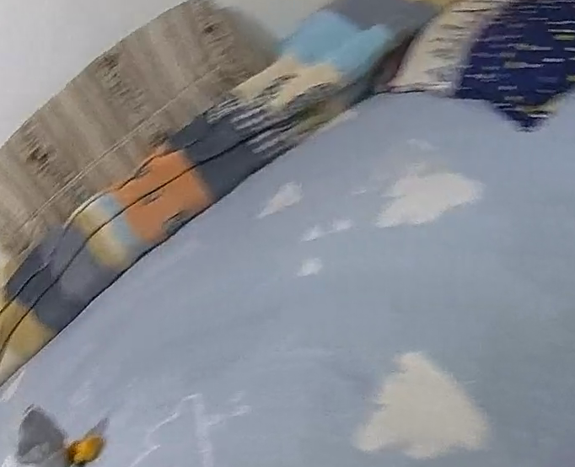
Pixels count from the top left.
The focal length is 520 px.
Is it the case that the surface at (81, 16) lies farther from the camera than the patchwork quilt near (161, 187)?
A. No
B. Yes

B.

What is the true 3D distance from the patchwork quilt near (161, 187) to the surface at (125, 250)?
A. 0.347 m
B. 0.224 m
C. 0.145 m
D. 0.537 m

C.

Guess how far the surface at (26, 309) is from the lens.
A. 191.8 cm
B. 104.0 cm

B.

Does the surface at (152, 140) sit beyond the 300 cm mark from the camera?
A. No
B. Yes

A.

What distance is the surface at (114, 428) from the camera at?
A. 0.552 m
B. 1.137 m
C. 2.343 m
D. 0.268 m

A.

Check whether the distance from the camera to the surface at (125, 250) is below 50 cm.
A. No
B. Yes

A.

